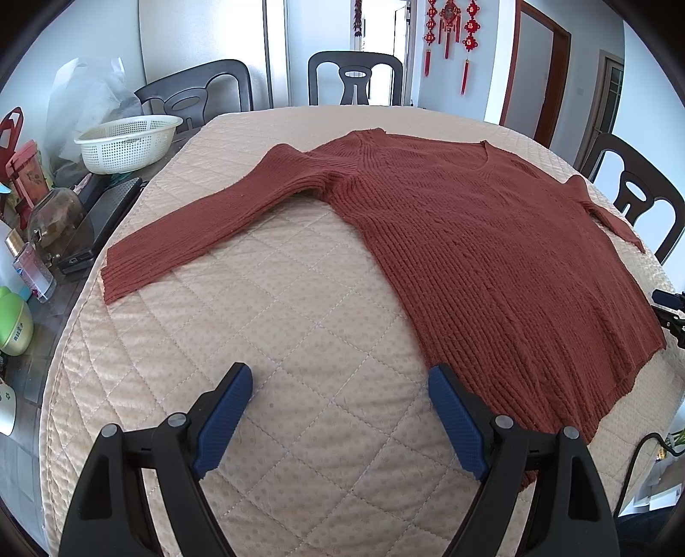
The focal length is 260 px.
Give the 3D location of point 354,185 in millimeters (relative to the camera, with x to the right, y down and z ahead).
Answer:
(13, -93, 213)

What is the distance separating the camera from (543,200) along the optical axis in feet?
0.77

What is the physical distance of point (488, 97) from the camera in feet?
5.19

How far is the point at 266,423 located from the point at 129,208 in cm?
30.6

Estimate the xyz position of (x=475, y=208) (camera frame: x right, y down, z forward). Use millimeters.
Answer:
(123, -77, 206)

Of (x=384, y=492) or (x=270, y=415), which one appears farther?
(x=270, y=415)

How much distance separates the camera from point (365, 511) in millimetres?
81

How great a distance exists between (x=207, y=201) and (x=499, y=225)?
0.26 metres

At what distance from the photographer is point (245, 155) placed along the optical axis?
30.0 centimetres

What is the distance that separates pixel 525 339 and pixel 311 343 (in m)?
0.12

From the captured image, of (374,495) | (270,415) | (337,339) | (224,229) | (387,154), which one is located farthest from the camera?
(387,154)

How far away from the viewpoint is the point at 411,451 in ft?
0.32

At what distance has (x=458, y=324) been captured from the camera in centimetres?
13.3

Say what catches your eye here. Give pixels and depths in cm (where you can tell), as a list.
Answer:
- white perforated plastic basket (129, 142)
- rust-red ribbed knit sweater (484, 240): 17.6 cm
- beige quilted cloth (300, 343): 13.3 cm

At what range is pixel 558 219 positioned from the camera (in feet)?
0.69

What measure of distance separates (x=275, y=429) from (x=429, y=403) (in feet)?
0.24

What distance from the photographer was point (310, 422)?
10.7 cm

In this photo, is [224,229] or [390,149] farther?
[390,149]
